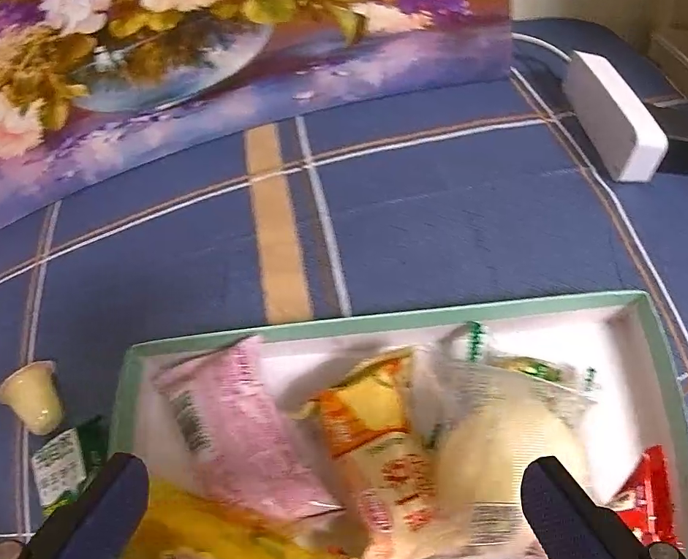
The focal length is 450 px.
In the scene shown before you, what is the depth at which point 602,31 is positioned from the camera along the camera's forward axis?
1.327 ft

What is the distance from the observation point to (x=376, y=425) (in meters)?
0.18

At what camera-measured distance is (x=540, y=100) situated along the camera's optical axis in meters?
0.34

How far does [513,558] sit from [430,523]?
0.138 ft

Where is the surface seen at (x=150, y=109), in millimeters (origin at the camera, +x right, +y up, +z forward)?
(-153, 141, 321)

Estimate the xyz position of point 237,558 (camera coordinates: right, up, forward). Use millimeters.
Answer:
(-42, -108, 148)

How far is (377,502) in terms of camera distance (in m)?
0.16

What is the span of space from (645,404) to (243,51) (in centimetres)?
35.4

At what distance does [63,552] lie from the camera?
0.06 metres

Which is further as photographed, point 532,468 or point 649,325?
point 649,325

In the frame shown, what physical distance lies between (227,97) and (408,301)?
21.8 cm

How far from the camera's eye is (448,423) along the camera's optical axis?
0.555ft

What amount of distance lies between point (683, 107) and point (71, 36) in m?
0.54

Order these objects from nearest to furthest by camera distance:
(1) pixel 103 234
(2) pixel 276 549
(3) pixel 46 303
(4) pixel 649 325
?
(2) pixel 276 549 < (4) pixel 649 325 < (3) pixel 46 303 < (1) pixel 103 234

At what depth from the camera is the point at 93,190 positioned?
353 millimetres

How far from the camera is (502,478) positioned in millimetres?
128

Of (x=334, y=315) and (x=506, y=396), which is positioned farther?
(x=334, y=315)
